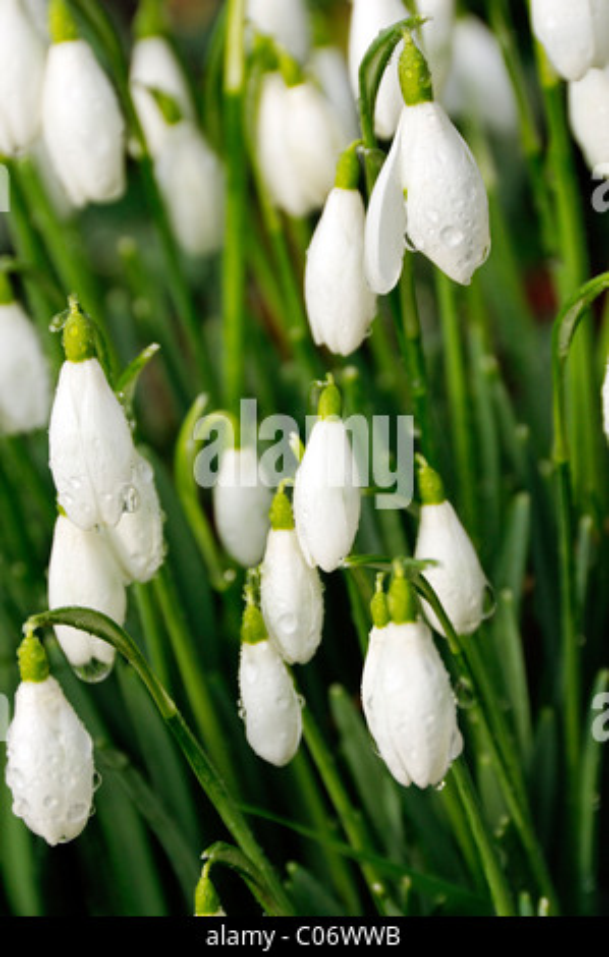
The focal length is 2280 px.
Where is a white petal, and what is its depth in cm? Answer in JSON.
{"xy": [385, 222], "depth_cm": 25.8}
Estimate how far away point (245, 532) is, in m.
0.30
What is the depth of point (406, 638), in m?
0.25
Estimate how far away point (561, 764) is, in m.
0.33
